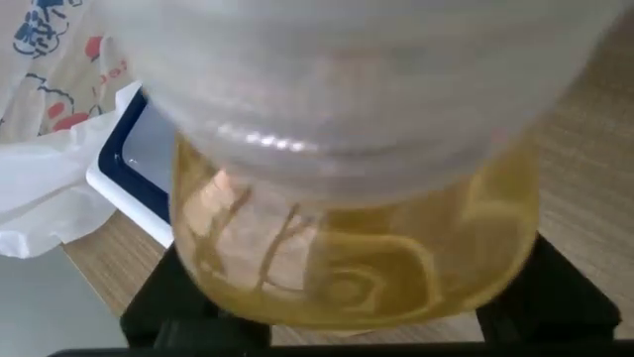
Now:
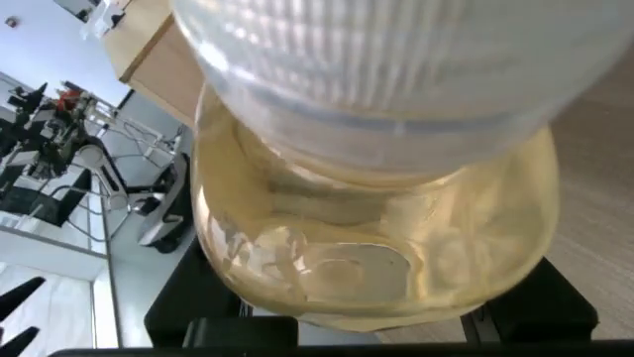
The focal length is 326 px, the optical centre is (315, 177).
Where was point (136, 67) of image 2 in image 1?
out of view
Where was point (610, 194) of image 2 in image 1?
[585, 95]
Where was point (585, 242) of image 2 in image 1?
[559, 174]
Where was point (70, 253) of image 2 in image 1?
out of view
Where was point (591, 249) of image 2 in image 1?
[570, 185]
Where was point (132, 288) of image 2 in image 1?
out of view
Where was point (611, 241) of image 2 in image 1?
[598, 170]
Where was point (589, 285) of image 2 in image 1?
[576, 248]
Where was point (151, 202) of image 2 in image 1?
out of view
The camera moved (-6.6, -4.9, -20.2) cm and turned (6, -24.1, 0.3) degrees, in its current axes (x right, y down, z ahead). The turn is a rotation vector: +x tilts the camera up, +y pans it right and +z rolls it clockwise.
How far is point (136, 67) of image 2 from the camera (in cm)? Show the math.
Match in image 1: out of view, so can't triangulate
Depth ~ 77.6 cm
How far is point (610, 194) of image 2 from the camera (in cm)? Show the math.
Match in image 1: (585, 95)
Lens distortion: small
With the camera's turn undone = (585, 95) rotated by (-6, 24.1, -0.3) degrees = (954, 83)
Parallax in x = 954 - 610 = 344 px
Pixels from centre = 954 - 315 = 639 px
Depth = (focal length * move right - pixels from centre * move ahead) / parallax = (326 * (-6.6) - 639 * (-20.2)) / 344 = (-2151.6 - (-12907.8)) / 344 = 10756.2 / 344 = 31.3 cm
